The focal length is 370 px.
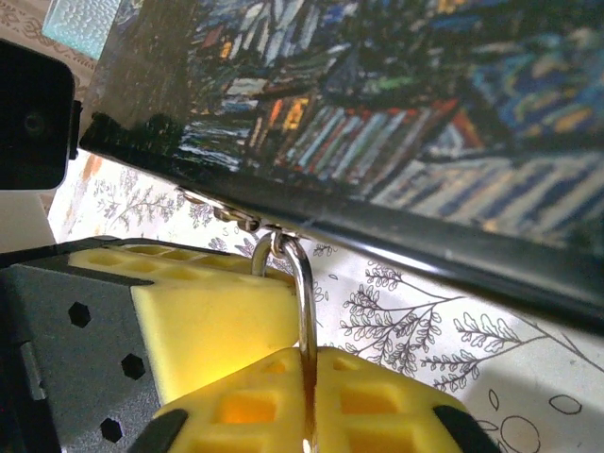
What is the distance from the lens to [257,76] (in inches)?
2.54

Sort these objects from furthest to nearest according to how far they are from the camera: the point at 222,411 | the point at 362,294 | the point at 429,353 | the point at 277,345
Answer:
the point at 362,294, the point at 429,353, the point at 277,345, the point at 222,411

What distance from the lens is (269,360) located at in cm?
8.1

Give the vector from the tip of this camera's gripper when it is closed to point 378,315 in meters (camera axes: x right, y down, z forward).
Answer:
(0.025, -0.004, 0.037)

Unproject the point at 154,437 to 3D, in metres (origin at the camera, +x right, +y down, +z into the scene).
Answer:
(-0.024, 0.033, 0.057)

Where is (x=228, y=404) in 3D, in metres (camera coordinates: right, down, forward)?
(-0.014, 0.034, 0.070)

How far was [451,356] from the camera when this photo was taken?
110mm

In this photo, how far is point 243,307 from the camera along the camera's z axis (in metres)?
0.085

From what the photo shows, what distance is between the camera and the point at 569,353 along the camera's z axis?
91mm

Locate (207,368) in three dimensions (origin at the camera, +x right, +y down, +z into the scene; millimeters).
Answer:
(-21, 31, 80)

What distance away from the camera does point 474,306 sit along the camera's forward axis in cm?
10.9

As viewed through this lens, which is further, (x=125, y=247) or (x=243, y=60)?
(x=125, y=247)

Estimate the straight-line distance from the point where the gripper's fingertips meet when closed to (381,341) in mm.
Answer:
42

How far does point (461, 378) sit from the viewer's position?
0.106 m

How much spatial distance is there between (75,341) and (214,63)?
0.069 meters

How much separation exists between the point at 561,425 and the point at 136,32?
0.170 metres

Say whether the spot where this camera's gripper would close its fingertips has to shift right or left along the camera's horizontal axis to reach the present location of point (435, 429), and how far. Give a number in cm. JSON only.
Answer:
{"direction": "right", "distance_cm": 1.9}

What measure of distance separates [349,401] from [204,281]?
0.042 m

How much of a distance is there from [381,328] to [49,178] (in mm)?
123

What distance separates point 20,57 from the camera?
104 mm

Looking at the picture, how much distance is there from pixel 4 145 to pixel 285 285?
0.299 feet

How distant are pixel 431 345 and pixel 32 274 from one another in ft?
0.362

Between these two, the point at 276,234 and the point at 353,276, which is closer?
the point at 276,234

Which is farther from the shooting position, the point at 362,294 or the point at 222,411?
the point at 362,294

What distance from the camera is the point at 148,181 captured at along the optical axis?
1.026ft

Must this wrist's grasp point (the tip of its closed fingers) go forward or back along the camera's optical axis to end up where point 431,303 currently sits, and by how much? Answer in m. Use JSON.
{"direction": "forward", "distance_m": 0.025}

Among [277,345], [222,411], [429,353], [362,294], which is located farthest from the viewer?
[362,294]
